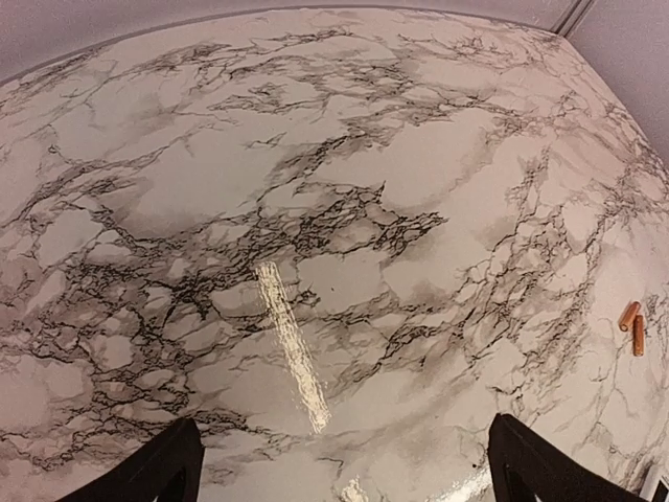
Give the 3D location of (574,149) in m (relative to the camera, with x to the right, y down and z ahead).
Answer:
(0.293, -0.137, 0.362)

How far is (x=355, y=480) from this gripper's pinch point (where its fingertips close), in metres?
0.123

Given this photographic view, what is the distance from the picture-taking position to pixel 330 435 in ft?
0.635

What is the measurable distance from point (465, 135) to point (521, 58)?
261 mm

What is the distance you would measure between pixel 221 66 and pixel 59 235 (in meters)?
0.214

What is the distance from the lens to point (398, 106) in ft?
1.034

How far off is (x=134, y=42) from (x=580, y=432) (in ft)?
1.894

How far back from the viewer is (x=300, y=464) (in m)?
0.183

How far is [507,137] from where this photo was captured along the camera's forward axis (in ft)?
1.094

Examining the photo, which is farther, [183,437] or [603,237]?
[603,237]

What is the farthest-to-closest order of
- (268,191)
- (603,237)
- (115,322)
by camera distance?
(603,237)
(268,191)
(115,322)

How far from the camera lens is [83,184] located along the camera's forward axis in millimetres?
222

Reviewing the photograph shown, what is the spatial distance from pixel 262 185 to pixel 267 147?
0.037 meters

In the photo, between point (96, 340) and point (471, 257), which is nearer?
point (96, 340)

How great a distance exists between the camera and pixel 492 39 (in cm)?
43.3

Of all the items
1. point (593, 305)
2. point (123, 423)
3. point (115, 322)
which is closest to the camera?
point (123, 423)

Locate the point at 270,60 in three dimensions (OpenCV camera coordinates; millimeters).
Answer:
(-70, -198, 310)

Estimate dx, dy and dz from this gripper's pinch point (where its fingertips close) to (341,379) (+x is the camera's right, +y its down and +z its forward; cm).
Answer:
(-0.1, 2.1, 11.6)

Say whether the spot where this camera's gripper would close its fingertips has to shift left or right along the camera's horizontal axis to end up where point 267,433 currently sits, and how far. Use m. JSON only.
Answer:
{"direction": "left", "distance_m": 0.044}

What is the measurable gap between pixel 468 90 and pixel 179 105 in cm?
30.5

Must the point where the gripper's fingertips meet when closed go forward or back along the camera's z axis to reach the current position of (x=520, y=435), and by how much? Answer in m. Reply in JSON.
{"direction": "back", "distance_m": 0.018}

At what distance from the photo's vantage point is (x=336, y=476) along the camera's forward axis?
0.184 meters

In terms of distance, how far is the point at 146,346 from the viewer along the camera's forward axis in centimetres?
19.1

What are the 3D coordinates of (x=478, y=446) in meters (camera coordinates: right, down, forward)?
(0.094, 0.128, 0.206)

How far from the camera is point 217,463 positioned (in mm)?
174

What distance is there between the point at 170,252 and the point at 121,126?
0.447 feet

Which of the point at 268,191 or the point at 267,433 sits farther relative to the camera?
the point at 268,191
